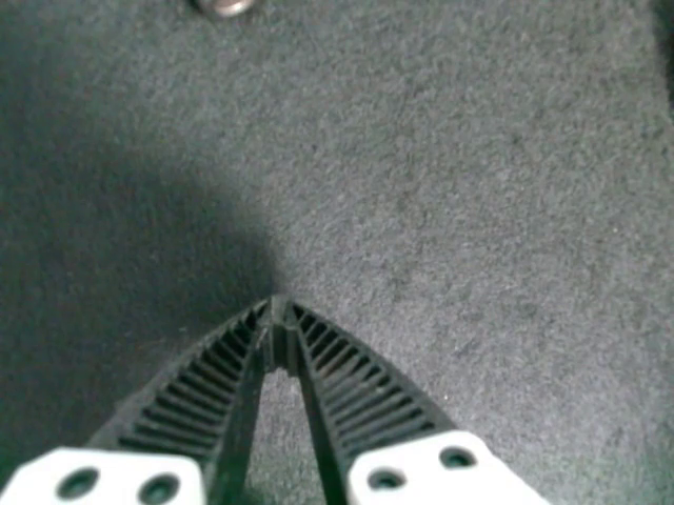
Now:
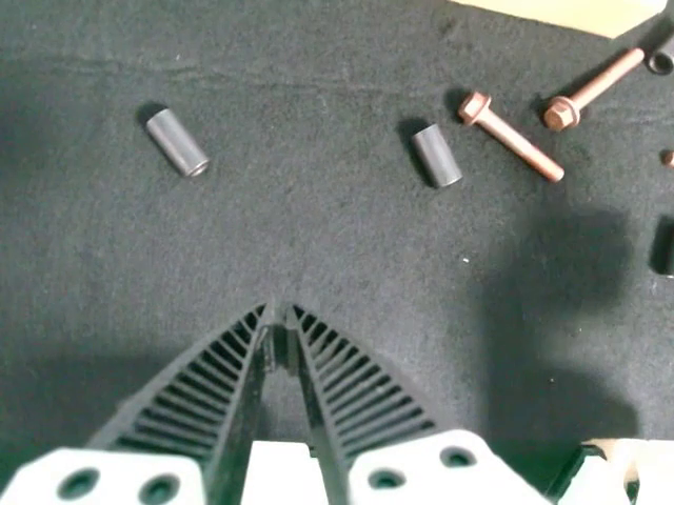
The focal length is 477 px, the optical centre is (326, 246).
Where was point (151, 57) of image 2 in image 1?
out of view
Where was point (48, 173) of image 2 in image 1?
out of view
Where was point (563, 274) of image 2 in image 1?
out of view
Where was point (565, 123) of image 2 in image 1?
out of view
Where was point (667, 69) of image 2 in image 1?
out of view
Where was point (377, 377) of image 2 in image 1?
on the gripper
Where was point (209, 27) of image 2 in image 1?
out of view
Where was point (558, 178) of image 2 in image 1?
out of view
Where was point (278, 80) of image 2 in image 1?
out of view
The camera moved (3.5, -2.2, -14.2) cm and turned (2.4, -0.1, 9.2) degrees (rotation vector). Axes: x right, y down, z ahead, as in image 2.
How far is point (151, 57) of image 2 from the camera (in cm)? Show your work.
In image 1: out of view, so can't triangulate
Depth ≈ 25.5 cm
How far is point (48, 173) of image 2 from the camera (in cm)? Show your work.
In image 1: out of view, so can't triangulate
Depth ≈ 24.9 cm
